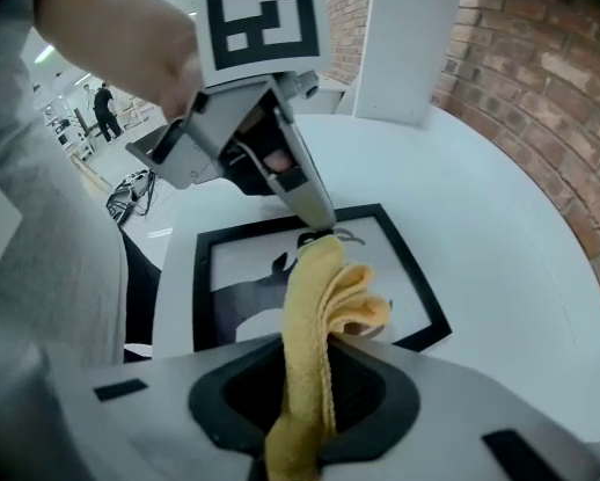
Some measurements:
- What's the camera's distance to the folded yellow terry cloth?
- Approximately 88 mm.
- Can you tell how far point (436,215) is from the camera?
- Approximately 200 mm.
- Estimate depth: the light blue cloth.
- This image doesn't seem to have a light blue cloth in it.
